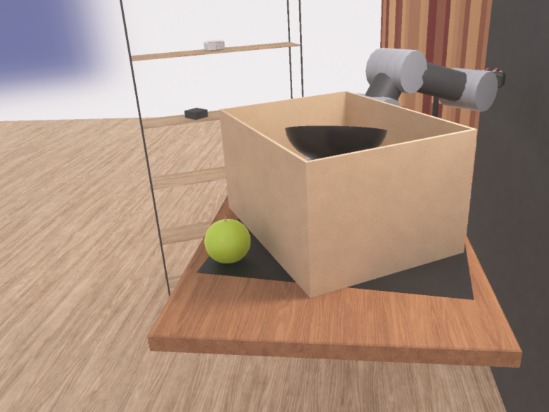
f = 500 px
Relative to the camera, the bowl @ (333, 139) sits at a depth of 0.78 meters.
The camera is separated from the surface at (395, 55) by 1.14 meters.
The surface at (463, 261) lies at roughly 0.84 meters from the camera.
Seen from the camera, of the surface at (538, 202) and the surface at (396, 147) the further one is the surface at (538, 202).
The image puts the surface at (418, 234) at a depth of 0.81 meters.
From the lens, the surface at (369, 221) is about 0.76 meters away.
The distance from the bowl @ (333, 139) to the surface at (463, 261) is 0.31 meters.
